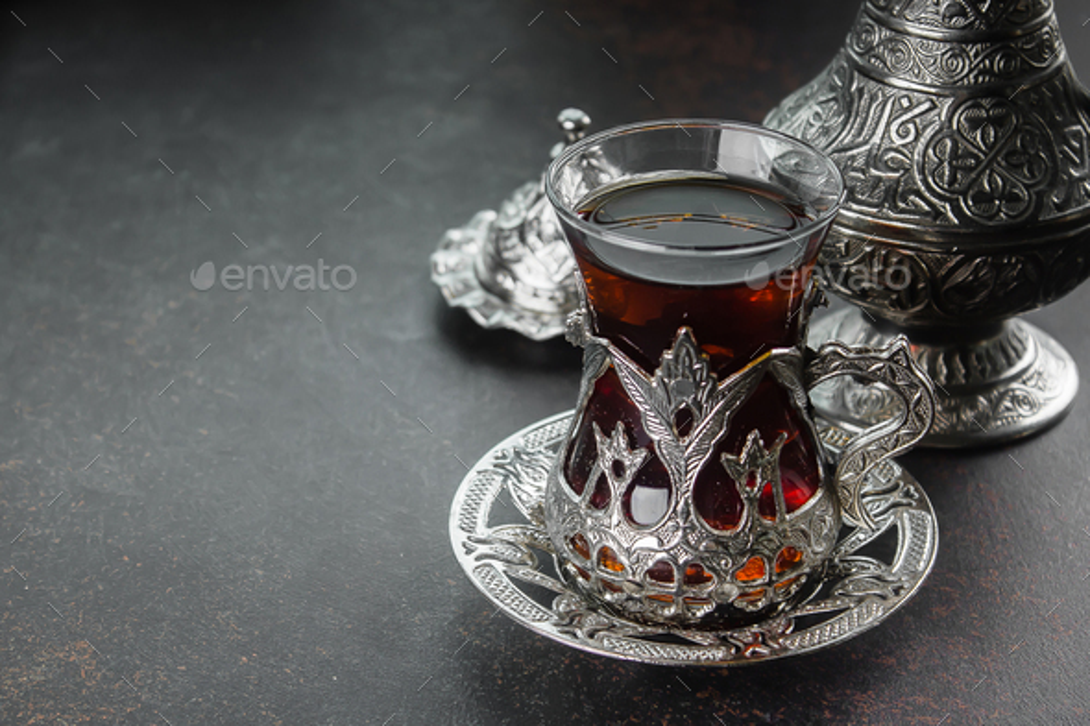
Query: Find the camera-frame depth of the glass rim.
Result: ~36 cm
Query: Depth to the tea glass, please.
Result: ~38 cm
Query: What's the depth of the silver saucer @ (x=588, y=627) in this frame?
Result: ~38 cm
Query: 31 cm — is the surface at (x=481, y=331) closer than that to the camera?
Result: nope
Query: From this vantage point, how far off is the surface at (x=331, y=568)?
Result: ~45 cm
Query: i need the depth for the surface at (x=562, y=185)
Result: ~39 cm
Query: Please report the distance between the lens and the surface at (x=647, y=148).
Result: ~41 cm
